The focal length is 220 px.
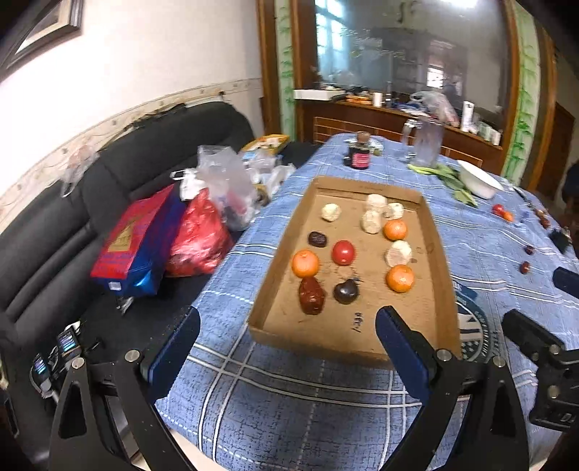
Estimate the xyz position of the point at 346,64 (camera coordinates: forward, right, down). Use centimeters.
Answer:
(100.9, 35.8, -110.8)

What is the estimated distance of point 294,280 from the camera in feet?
0.860

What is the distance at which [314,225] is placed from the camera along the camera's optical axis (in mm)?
338

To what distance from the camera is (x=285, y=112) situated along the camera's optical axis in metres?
1.393

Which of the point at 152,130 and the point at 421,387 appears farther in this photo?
the point at 152,130

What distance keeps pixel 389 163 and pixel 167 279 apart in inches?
30.43

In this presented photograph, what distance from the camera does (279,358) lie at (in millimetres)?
190

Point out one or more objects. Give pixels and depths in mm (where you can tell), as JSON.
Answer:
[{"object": "red tomato", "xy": [343, 251], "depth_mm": 260}, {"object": "dark plum", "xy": [346, 292], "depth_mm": 223}, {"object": "red-blue box", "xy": [134, 246], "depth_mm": 493}, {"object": "black sofa", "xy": [72, 224]}, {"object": "shallow cardboard tray", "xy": [440, 253], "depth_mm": 246}]

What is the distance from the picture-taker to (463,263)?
0.264 meters

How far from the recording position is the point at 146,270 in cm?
49.5

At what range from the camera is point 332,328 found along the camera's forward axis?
213 millimetres

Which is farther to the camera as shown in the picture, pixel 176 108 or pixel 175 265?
pixel 176 108

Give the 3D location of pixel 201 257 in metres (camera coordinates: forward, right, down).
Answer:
(0.637, -0.265, 0.041)

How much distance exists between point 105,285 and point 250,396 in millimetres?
666

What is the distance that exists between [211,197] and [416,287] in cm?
71.6

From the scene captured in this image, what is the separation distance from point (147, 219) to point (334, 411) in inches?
24.88

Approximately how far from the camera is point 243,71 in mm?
1251

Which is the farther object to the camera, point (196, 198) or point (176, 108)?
point (176, 108)
